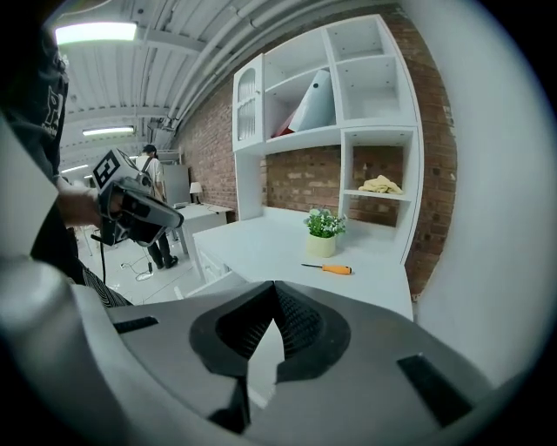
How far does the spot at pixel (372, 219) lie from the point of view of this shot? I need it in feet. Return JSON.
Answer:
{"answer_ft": 2.2}
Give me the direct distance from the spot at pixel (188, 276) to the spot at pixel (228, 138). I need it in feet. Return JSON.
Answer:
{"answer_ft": 5.7}
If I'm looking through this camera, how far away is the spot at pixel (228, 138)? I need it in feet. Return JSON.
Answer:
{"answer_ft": 4.5}
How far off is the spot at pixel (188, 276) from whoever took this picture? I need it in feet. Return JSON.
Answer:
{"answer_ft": 4.4}
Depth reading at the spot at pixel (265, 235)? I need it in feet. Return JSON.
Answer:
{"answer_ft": 2.4}
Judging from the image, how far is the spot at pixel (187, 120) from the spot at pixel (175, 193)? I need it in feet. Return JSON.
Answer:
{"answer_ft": 5.3}
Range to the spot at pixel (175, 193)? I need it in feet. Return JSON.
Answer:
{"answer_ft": 7.2}
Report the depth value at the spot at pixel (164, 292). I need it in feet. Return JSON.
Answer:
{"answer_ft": 3.5}
